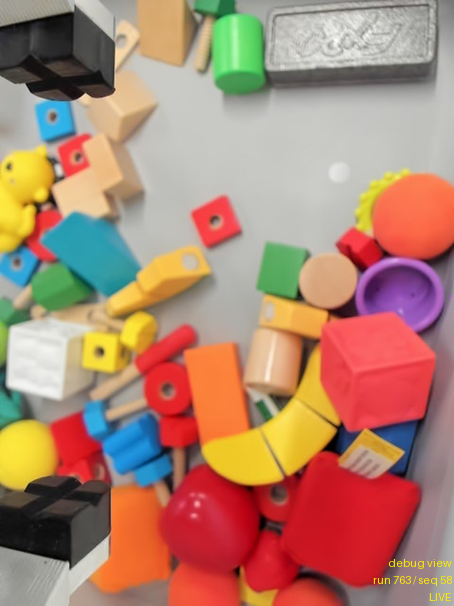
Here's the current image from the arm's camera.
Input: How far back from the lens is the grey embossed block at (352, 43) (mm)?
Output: 378 mm.
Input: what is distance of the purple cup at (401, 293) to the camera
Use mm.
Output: 380 mm.
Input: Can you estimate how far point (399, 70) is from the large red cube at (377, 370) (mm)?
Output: 239 mm.
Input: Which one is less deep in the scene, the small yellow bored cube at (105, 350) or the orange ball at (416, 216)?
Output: The orange ball.
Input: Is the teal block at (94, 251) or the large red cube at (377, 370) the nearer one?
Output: The large red cube.
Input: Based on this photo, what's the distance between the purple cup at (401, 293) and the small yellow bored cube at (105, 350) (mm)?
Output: 255 mm.
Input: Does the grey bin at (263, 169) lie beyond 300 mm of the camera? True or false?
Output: True.
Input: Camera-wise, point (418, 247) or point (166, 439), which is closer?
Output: Point (418, 247).
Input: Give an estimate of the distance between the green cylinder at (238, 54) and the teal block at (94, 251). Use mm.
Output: 198 mm.
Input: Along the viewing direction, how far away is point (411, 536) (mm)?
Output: 342 mm.
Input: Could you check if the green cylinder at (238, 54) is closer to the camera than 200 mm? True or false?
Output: False.
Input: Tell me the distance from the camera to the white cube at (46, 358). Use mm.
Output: 412 mm.
